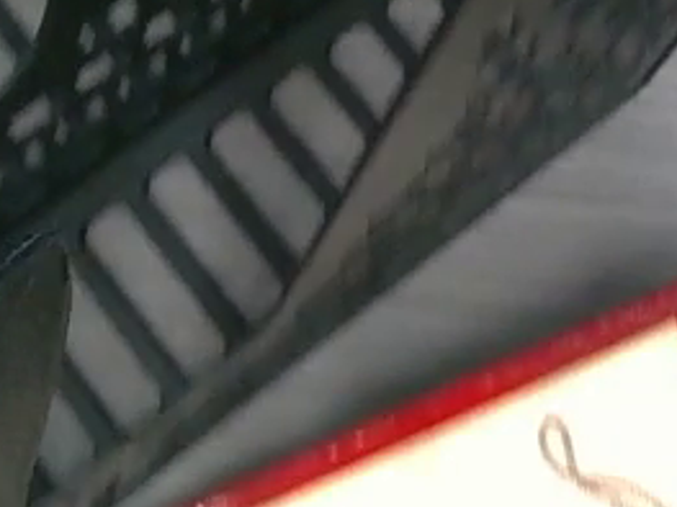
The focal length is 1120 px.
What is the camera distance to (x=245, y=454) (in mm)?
335

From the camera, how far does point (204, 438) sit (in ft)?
1.10

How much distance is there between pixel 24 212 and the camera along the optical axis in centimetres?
32.8

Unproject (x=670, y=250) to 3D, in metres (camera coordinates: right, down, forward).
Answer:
(0.103, -0.001, 0.341)

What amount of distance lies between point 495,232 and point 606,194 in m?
0.04

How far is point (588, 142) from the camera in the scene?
34.6 centimetres

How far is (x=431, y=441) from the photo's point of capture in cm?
30.5

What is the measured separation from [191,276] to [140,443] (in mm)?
59

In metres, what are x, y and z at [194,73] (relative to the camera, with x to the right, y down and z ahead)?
(-0.042, -0.053, 0.327)

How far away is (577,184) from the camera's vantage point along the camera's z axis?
1.132 feet

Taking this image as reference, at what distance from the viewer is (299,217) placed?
1.129 feet

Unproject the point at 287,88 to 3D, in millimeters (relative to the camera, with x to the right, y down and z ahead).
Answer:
(-16, -52, 349)

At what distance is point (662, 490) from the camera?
29.2 centimetres

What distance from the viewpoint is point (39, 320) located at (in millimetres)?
147
